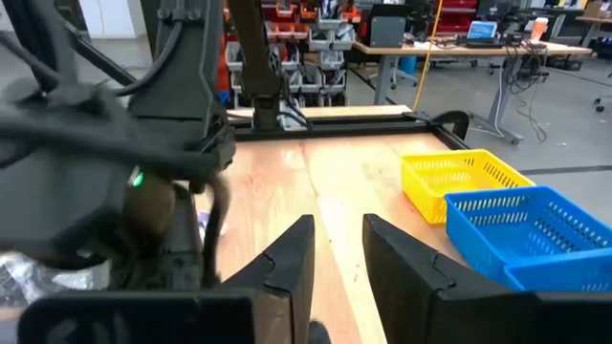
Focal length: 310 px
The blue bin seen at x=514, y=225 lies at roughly 41 cm from the camera.
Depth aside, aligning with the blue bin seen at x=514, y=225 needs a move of 27 cm right and 15 cm down.
